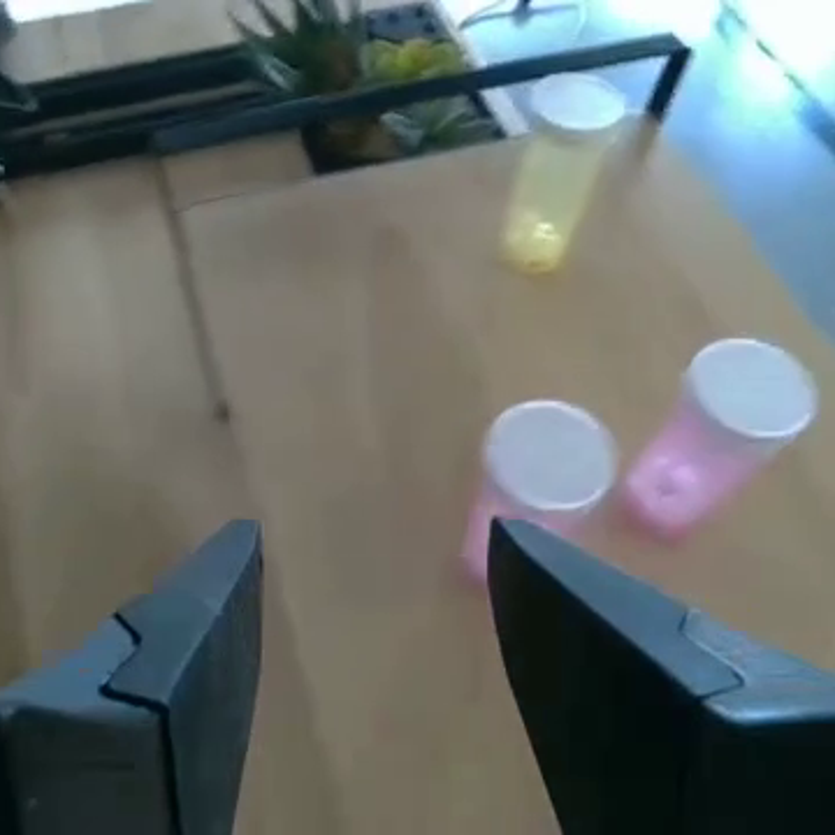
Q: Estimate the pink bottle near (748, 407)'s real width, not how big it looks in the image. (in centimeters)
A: 2.4 cm
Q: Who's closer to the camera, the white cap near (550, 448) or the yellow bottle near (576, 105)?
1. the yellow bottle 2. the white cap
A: 2
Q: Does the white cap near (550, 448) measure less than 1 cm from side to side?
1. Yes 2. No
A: 2
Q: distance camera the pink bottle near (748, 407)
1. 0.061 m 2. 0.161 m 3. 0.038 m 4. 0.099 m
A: 2
